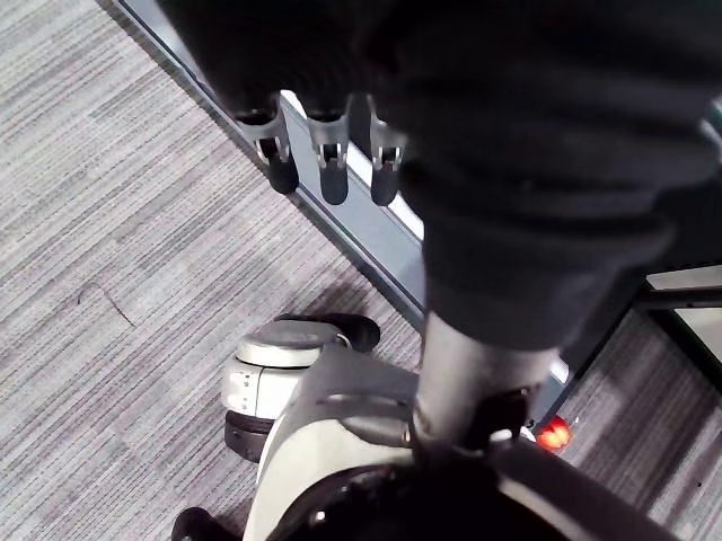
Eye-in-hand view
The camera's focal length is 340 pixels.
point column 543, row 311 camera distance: 7.1 centimetres
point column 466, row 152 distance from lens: 5.9 centimetres
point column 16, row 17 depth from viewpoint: 58.7 centimetres
